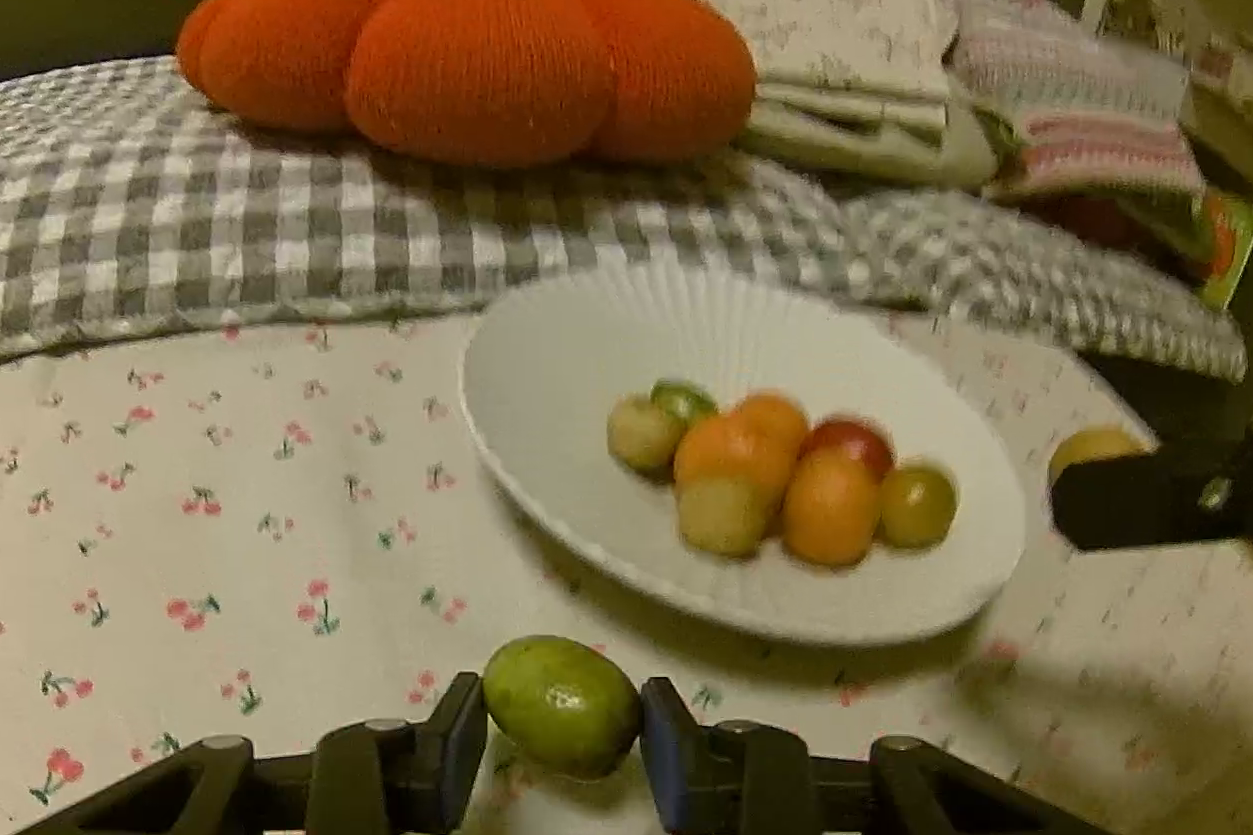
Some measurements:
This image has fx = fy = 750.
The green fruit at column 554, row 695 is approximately 3 cm in width.
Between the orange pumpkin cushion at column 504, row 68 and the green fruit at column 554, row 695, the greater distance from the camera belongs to the orange pumpkin cushion.
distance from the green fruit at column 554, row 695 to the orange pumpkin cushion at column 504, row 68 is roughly 29 cm
